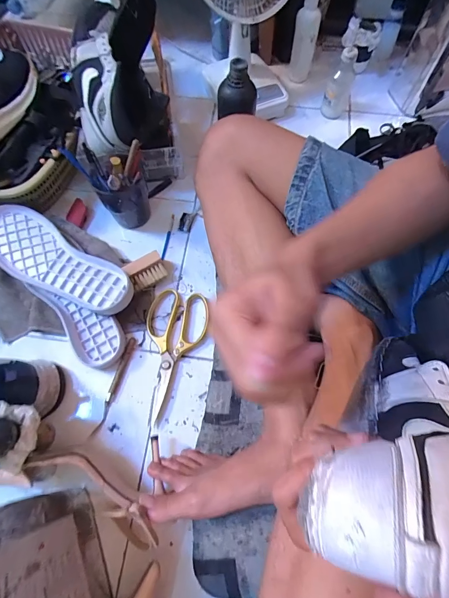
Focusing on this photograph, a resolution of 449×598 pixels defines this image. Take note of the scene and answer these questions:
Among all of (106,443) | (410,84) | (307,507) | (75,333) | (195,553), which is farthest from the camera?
(410,84)

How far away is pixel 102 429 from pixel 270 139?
18.15 inches

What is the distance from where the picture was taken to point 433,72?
63.8cm

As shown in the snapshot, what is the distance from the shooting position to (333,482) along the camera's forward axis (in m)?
0.173

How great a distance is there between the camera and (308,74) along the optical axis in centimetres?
75.9

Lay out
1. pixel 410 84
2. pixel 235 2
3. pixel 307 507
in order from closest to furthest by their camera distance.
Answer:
pixel 307 507 < pixel 235 2 < pixel 410 84

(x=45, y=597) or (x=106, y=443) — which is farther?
(x=106, y=443)

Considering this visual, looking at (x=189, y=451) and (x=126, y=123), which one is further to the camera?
(x=126, y=123)

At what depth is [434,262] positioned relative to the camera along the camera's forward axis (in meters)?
0.373

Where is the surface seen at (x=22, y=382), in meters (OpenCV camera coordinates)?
(-0.261, 0.107, 0.415)

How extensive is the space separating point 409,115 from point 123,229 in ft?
2.198

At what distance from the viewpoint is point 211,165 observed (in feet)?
1.397

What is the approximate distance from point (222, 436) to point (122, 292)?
25.3 centimetres

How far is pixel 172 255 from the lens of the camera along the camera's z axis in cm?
57.0

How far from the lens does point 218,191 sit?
42.0 centimetres

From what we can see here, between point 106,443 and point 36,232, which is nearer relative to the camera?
point 106,443

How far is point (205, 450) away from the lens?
43.3cm

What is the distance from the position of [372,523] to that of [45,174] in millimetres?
613

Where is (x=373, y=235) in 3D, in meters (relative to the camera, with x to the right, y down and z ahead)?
(0.138, -0.058, 0.296)

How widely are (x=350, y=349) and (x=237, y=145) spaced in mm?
297

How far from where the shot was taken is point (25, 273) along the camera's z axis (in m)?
0.504

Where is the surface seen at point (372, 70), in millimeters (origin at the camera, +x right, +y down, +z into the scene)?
(355, -548, 771)

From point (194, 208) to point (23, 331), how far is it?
35.7 centimetres
